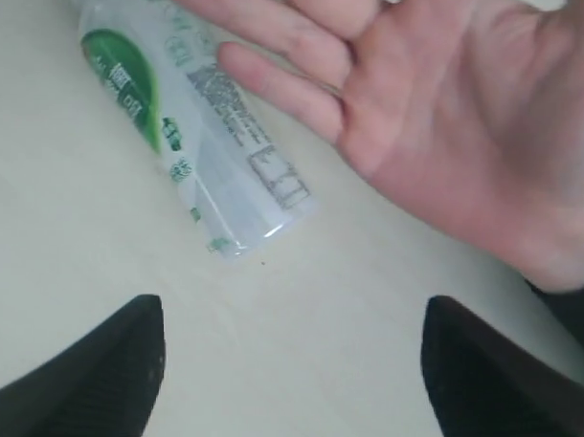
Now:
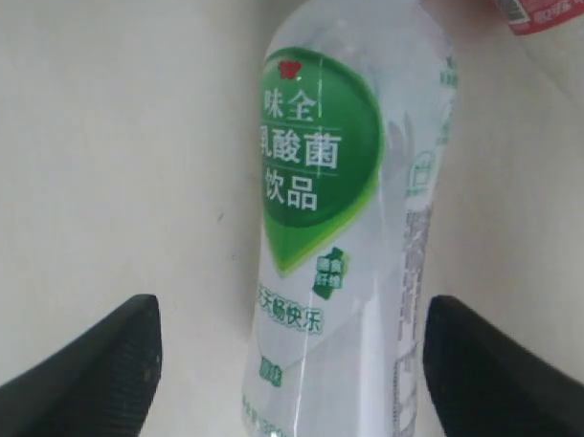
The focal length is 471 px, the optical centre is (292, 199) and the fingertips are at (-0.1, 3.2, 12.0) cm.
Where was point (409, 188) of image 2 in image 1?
[176, 61]
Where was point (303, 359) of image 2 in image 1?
[197, 191]
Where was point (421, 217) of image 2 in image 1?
[202, 73]
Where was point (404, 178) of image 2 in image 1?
[167, 58]
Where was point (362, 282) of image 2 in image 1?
[190, 126]
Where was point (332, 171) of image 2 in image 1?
[131, 82]
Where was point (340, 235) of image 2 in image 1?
[160, 110]
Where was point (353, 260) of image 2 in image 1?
[177, 117]
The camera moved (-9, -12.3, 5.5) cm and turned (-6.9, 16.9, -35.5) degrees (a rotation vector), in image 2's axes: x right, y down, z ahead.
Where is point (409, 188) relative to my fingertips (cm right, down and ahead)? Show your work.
Match in image 1: (176, 61)
Lens distortion: small
Corrected for the turn = (176, 61) rotated by (6.9, -16.9, 35.5) degrees = (154, -111)
Parallax in y = -111 - 188 = -299 px
Pixels from centre = -111 - 199 = -310 px
Depth = (focal length * move down - pixels from centre * move ahead) / parallax = (471 * (-12.3) - (-310) * 5.5) / (-299) = (-5793.3 - (-1705)) / (-299) = -4088.3 / (-299) = 13.7 cm
Right of the camera = (x - centre x) * depth / focal length = (409 - 292) * 13.7 / 471 = 3.4 cm
Down from the camera = (y - centre y) * depth / focal length = (188 - 199) * 13.7 / 471 = -0.3 cm
Offset = (right, down, depth) - fingertips = (3.4, -0.3, 13.7) - (-0.1, 3.2, 12.0) = (3.5, -3.5, 1.7) cm
Would the fingertips close on that exact spot? no
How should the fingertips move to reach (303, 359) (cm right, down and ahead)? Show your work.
Match in image 1: (197, 191)
Lens distortion: small
Corrected for the turn = (197, 191) rotated by (6.9, -16.9, 35.5) degrees = (90, 27)
Parallax in y = 27 - 359 = -332 px
Pixels from centre = 27 - 199 = -172 px
Depth = (focal length * move down - pixels from centre * move ahead) / parallax = (471 * (-12.3) - (-172) * 5.5) / (-332) = (-5793.3 - (-946)) / (-332) = -4847.3 / (-332) = 14.6 cm
Right of the camera = (x - centre x) * depth / focal length = (303 - 292) * 14.6 / 471 = 0.3 cm
Down from the camera = (y - centre y) * depth / focal length = (359 - 199) * 14.6 / 471 = 5.0 cm
Offset = (right, down, depth) - fingertips = (0.3, 5.0, 14.6) - (-0.1, 3.2, 12.0) = (0.4, 1.8, 2.6) cm
Would the fingertips close on that exact spot? no
